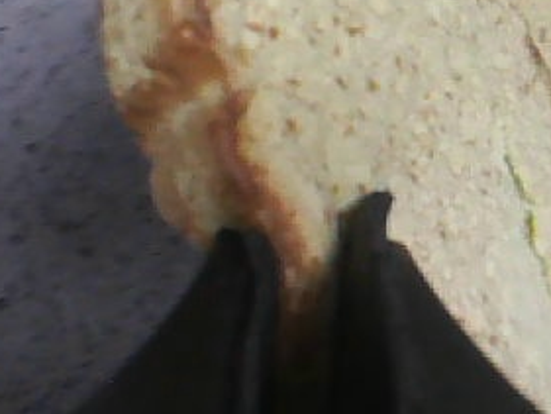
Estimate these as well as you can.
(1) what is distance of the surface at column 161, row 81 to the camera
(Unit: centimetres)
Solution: about 12.3 cm
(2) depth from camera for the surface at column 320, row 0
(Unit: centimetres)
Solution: about 13.3 cm
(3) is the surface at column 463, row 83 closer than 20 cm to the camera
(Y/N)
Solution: Y
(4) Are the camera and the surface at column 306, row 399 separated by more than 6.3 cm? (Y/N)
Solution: Y
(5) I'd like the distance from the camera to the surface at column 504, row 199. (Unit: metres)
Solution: about 0.155 m
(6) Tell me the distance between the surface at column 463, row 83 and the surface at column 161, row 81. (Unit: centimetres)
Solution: about 5.5 cm
